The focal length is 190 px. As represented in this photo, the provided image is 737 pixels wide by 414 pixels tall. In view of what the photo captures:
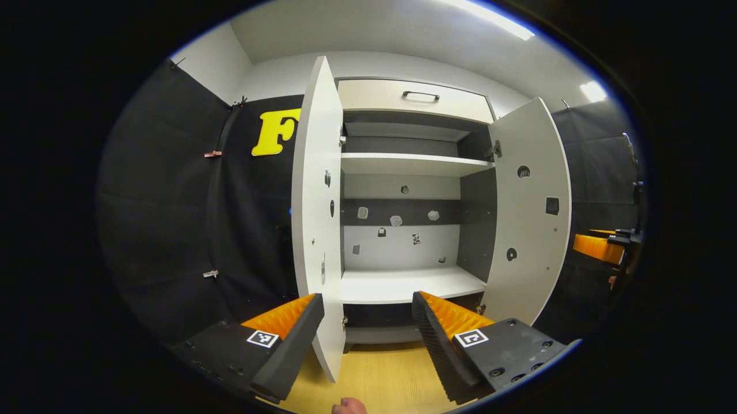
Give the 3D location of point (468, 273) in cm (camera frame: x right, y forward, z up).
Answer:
(39.9, 65.8, -29.8)

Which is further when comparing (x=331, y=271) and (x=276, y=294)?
(x=276, y=294)

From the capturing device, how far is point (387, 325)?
23.74 inches

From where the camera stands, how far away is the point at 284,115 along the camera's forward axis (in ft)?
2.638

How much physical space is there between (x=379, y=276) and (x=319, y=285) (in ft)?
1.600

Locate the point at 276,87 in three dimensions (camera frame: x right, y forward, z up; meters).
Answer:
(-0.608, 0.810, 0.891)

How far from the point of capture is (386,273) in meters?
0.751

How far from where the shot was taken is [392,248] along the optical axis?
0.800 metres

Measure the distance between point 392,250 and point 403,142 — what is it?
53.9 cm

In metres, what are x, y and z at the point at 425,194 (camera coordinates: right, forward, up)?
(0.230, 0.790, 0.079)

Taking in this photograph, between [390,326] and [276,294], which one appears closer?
[390,326]

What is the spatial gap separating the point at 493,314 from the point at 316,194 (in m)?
0.634

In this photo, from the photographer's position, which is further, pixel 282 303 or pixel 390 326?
pixel 282 303

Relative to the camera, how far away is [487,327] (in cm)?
6.4

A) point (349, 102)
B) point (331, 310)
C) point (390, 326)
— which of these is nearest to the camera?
point (331, 310)

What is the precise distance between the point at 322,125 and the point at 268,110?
86.1cm

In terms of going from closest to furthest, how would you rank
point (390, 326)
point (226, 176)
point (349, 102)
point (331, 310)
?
1. point (331, 310)
2. point (349, 102)
3. point (390, 326)
4. point (226, 176)

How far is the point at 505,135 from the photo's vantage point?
0.395 meters

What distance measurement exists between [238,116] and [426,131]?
1.041m

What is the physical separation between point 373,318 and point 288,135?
1045 millimetres

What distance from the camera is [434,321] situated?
92mm

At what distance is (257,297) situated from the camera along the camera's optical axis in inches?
31.65

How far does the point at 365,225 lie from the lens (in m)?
0.790
